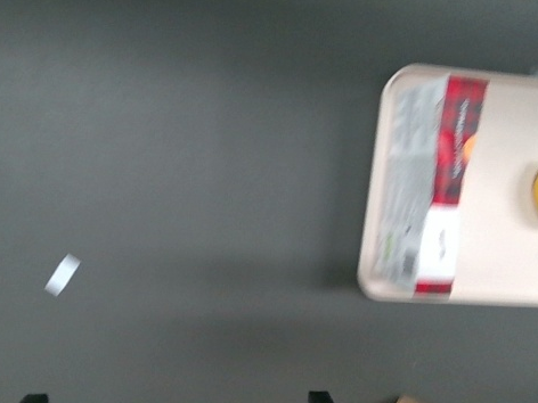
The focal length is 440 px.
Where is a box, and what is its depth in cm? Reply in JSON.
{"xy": [428, 179], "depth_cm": 42.6}
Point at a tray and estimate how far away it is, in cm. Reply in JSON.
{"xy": [513, 258], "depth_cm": 55.2}
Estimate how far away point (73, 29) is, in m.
0.458
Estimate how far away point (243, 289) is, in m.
0.527
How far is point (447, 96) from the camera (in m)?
0.404
